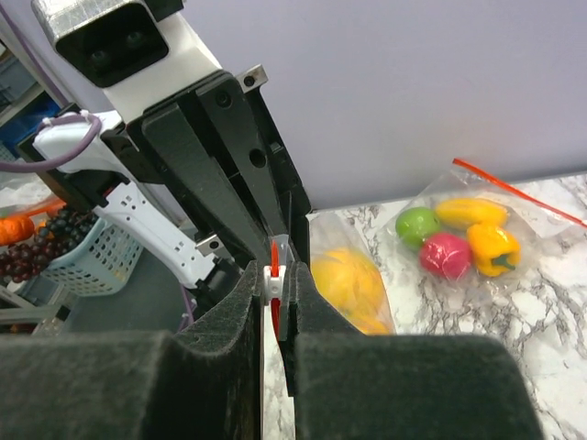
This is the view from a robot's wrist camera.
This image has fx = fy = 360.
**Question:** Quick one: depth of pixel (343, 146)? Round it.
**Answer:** about 29 inches

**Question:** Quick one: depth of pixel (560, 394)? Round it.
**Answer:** about 18 inches

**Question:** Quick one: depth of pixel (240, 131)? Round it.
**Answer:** about 7 inches

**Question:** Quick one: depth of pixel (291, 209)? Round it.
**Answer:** about 9 inches

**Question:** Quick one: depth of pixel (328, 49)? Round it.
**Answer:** about 23 inches

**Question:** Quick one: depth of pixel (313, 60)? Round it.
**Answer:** about 24 inches

